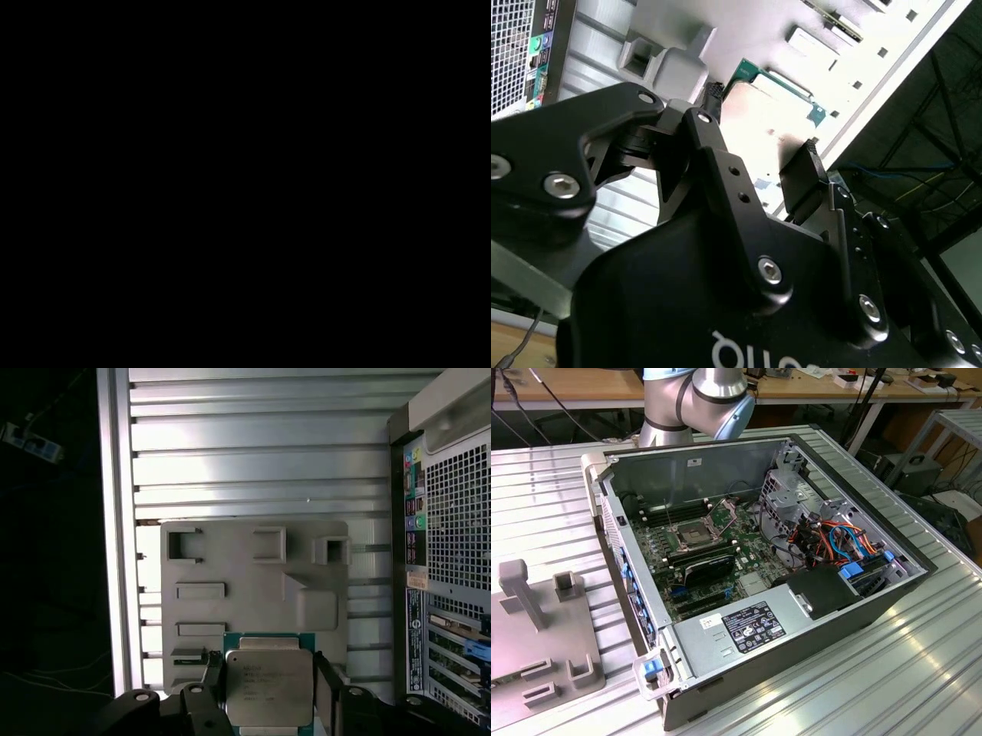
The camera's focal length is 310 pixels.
> I need to know: is the cpu at (760, 107) over 3in from the camera? Write 1 for yes and 0 for no.
1
> How much is the distance from point (712, 22) to point (849, 185), in inches?
49.3in
> Depth to point (721, 45), please. Give it in inches.
12.2in
